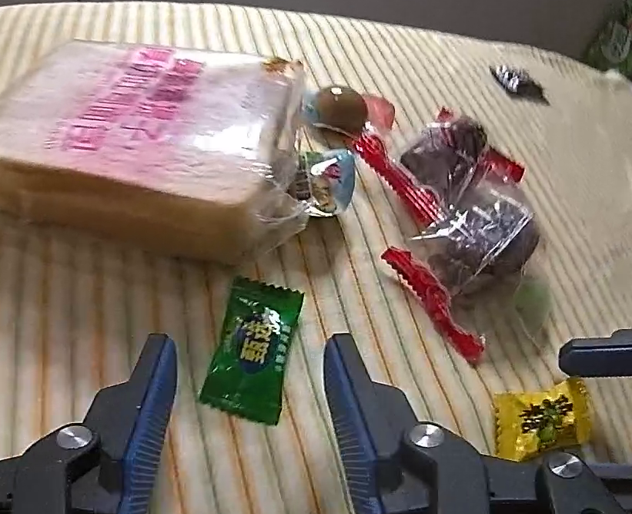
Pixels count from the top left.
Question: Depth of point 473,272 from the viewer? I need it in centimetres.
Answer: 17.8

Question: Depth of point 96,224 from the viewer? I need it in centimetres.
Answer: 14.4

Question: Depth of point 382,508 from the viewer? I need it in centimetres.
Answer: 7.3

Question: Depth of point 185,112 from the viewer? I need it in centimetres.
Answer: 15.2

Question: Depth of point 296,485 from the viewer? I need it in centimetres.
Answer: 13.0

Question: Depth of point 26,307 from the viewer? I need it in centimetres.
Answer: 13.3

